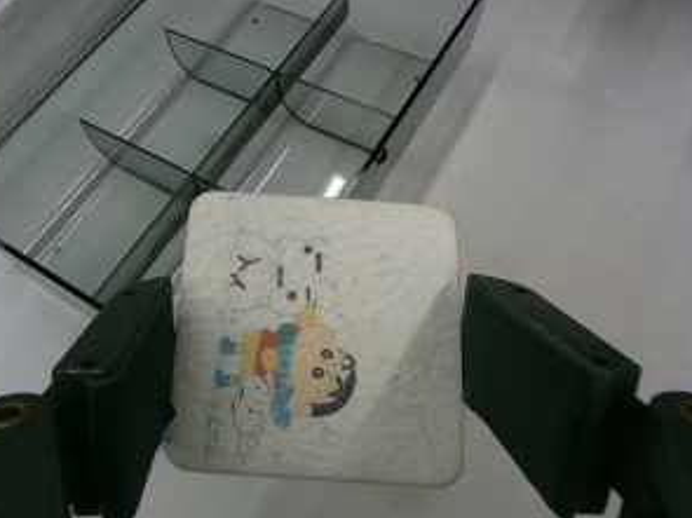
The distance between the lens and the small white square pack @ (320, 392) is 8.9 cm.
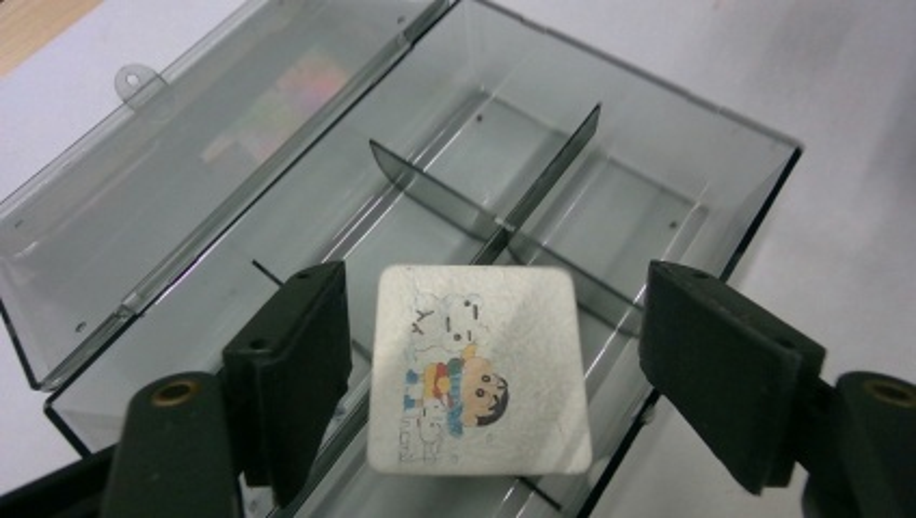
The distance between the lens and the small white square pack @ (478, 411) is 11.9 cm.
